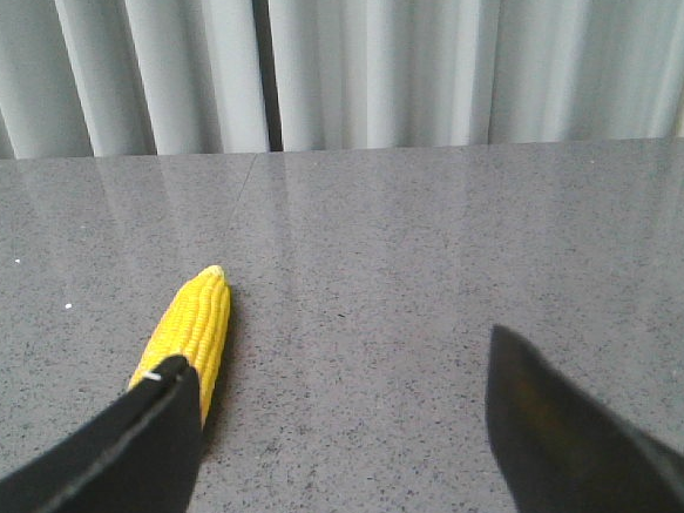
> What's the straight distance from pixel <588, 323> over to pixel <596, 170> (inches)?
11.7 inches.
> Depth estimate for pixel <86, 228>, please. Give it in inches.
24.0 inches.
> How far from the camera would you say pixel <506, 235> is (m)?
0.562 metres.
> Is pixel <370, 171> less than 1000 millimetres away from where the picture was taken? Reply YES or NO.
YES.
